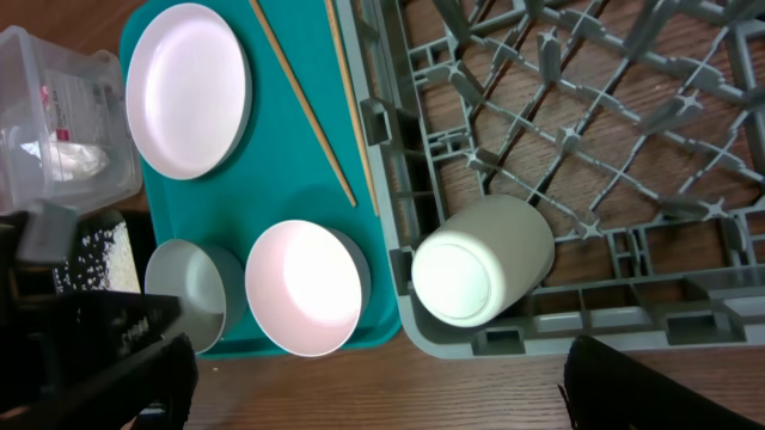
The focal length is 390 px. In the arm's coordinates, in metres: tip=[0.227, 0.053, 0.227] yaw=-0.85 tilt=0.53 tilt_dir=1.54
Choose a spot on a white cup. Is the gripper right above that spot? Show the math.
White cup: at (484, 257)
Spot straight below the gripper: (469, 263)
Error right in the image: about 0.008 m
Error up in the image: about 0.003 m
Image right, in the arm's axes = (cos(yaw), sin(yaw)) = (cos(-0.85), sin(-0.85)) = (0.660, -0.751)
Image up, in the arm's axes = (-sin(yaw), cos(yaw)) = (0.751, 0.660)
Move = error right * image right + error up * image up = 0.008 * (0.660, -0.751) + 0.003 * (0.751, 0.660) = (0.008, -0.004) m
Goal = tip + move = (0.227, 0.053) + (0.008, -0.004) = (0.235, 0.049) m
Distance to move = sqrt(0.008^2 + (-0.004)^2) = 0.009 m
Lined up (within 0.02 m)? 0.009 < 0.02, so yes
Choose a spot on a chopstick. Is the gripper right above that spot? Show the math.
Chopstick: at (343, 184)
Spot straight below the gripper: (469, 263)
Error right in the image: about -0.137 m
Error up in the image: about 0.040 m
Image right, in the arm's axes = (cos(yaw), sin(yaw)) = (cos(-0.85), sin(-0.85)) = (0.660, -0.751)
Image up, in the arm's axes = (-sin(yaw), cos(yaw)) = (0.751, 0.660)
Move = error right * image right + error up * image up = -0.137 * (0.660, -0.751) + 0.040 * (0.751, 0.660) = (-0.060, 0.129) m
Goal = tip + move = (0.227, 0.053) + (-0.060, 0.129) = (0.167, 0.182) m
Distance to move = sqrt((-0.060)^2 + 0.129^2) = 0.142 m
Lined up (within 0.02 m)? 0.142 >= 0.02, so no
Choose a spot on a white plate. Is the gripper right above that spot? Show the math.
White plate: at (189, 99)
Spot straight below the gripper: (469, 263)
Error right in the image: about -0.337 m
Error up in the image: about 0.133 m
Image right, in the arm's axes = (cos(yaw), sin(yaw)) = (cos(-0.85), sin(-0.85)) = (0.660, -0.751)
Image up, in the arm's axes = (-sin(yaw), cos(yaw)) = (0.751, 0.660)
Move = error right * image right + error up * image up = -0.337 * (0.660, -0.751) + 0.133 * (0.751, 0.660) = (-0.123, 0.341) m
Goal = tip + move = (0.227, 0.053) + (-0.123, 0.341) = (0.104, 0.394) m
Distance to move = sqrt((-0.123)^2 + 0.341^2) = 0.363 m
Lined up (within 0.02 m)? 0.363 >= 0.02, so no
